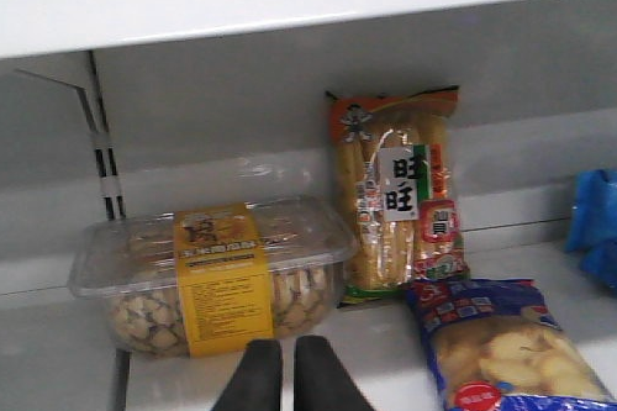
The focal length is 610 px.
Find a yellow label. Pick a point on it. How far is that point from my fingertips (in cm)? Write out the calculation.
Where the fingertips would meet: at (284, 384), depth ≈ 12.0 cm
Yellow label: at (219, 251), depth ≈ 50.7 cm
Ahead = object depth - fingertip depth = 50.7 - 12.0 = 38.7 cm
Right of the fingertips ≈ -5.5 cm
Down from the fingertips ≈ -1.5 cm
Distance = √(ahead² + right² + down²) = √(38.7² + (-5.5)² + (-1.5)²) = 39.1 cm
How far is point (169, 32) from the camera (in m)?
0.221
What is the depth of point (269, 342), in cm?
11.5
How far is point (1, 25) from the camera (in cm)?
21.4
